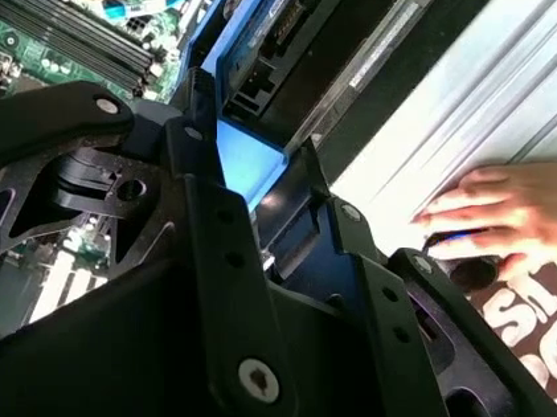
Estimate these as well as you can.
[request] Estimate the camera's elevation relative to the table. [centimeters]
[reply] 39.5
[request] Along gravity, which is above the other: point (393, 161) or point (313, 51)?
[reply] point (313, 51)
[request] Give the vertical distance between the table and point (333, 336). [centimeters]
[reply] 33.3
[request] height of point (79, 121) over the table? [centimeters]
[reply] 30.4
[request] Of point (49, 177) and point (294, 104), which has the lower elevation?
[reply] point (294, 104)
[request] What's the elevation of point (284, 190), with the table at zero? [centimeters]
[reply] 27.3
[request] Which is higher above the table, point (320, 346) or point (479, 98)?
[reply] point (320, 346)
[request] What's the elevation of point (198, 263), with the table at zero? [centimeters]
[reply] 33.4
